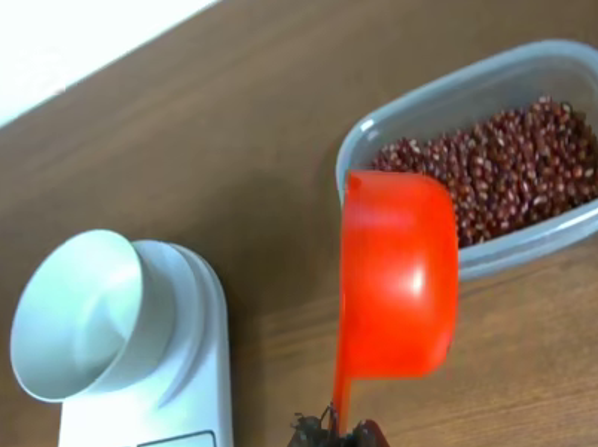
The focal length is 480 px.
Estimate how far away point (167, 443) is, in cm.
33.8
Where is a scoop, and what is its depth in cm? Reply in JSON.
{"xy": [391, 291], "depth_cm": 9.3}
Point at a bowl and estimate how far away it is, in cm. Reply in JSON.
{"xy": [94, 317], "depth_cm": 37.8}
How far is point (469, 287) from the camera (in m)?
0.32
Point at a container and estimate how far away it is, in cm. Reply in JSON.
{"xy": [561, 69], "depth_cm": 27.0}
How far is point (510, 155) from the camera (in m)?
0.28
